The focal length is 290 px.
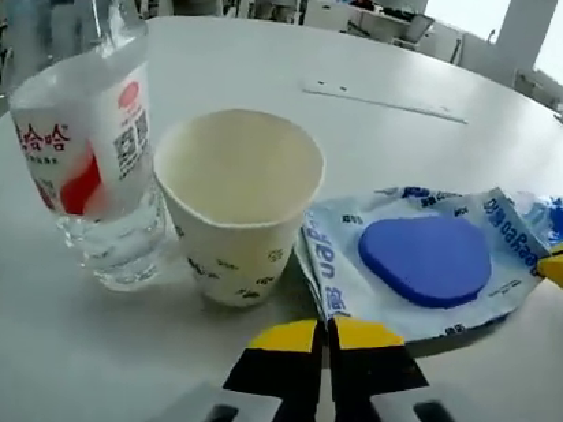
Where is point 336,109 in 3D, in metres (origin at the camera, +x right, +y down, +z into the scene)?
(0.067, -0.125, 0.338)

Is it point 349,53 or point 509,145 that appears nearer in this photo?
point 509,145

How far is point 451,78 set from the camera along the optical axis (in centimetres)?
64.2

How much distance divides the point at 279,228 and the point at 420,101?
1.460 feet

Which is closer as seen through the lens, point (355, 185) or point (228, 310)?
point (228, 310)

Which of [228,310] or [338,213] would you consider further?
[338,213]

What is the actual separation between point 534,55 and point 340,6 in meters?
2.093

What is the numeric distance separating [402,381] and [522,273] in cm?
18.2

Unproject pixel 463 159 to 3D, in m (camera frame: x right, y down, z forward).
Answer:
(0.225, -0.063, 0.303)

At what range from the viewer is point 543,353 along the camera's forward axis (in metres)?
0.124

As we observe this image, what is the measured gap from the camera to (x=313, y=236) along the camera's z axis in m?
0.170

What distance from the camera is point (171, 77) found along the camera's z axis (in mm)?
357

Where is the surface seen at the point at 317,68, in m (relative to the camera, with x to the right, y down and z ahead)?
(0.057, -0.244, 0.453)

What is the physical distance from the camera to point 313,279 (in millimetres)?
149

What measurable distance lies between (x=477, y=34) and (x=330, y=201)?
380.2cm

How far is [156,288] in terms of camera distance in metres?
0.148

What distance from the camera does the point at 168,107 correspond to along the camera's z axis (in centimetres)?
29.3

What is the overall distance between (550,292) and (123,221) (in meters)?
0.309

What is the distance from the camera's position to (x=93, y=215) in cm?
9.5

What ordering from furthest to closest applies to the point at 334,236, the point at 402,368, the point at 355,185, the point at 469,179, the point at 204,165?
the point at 469,179, the point at 355,185, the point at 334,236, the point at 204,165, the point at 402,368

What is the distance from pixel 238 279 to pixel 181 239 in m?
0.028

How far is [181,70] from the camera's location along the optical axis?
38.0cm

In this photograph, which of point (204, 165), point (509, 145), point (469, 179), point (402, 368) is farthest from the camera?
point (509, 145)
